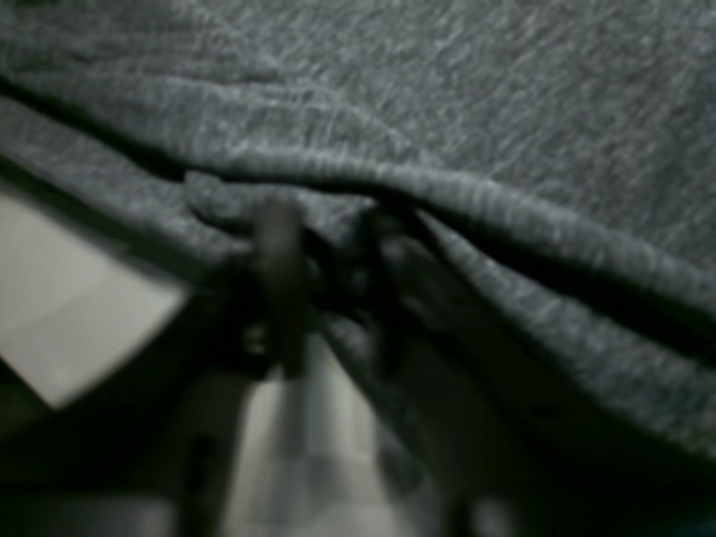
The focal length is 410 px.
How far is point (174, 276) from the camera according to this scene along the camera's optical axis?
0.136 m

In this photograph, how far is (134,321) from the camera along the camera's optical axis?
0.141m

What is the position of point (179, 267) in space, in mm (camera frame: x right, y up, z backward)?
(-61, 0, -135)

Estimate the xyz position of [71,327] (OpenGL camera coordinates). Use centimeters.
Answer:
(-10.9, -2.2, -14.8)

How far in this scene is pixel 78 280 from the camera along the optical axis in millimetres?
151

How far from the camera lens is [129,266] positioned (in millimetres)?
142

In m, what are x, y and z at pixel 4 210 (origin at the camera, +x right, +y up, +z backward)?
(-0.144, 0.024, -0.157)

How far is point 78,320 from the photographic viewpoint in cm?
14.8

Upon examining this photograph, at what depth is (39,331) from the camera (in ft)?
0.488

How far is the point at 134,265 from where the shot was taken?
0.141 m

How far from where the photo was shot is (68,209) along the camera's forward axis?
0.148m

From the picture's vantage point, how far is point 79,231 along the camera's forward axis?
149mm
